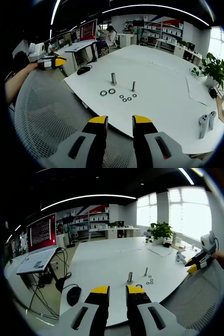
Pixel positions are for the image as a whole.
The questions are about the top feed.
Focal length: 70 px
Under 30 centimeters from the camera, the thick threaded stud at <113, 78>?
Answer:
nope
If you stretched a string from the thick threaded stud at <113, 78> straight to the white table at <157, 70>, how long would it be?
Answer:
about 35.5 centimeters
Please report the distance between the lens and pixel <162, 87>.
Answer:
about 36.3 centimeters
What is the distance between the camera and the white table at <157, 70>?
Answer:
about 49.7 centimeters
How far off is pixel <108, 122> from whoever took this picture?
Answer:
about 24.9 centimeters
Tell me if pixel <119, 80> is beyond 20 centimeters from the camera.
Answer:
yep
